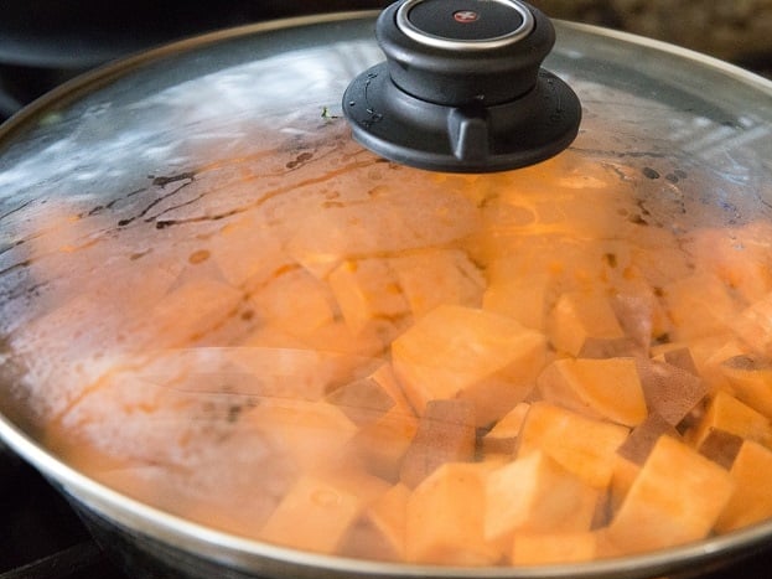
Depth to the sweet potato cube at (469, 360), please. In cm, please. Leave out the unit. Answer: 38.8
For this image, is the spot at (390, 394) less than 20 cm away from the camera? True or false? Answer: false
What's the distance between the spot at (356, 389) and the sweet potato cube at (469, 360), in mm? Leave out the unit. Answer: 35
